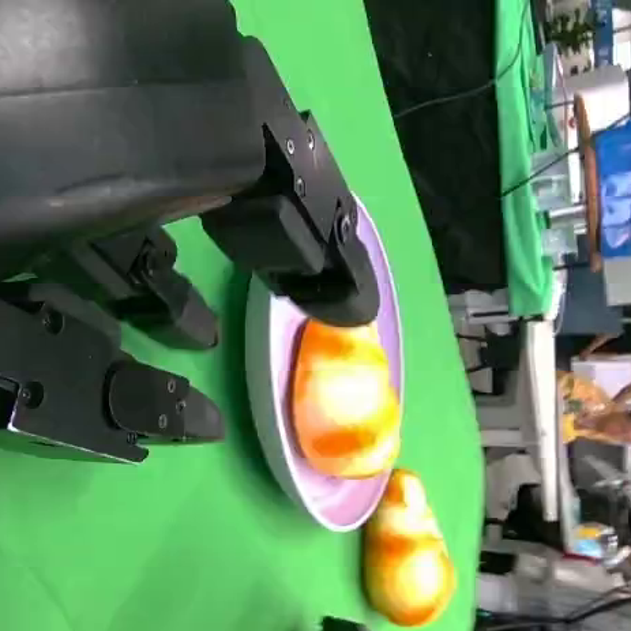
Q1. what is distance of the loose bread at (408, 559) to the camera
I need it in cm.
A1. about 35cm

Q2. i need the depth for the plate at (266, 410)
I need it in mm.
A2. about 231mm

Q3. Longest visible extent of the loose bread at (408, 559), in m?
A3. about 0.10m

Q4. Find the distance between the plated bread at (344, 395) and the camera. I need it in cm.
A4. about 27cm

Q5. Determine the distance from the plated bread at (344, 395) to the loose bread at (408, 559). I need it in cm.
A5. about 15cm

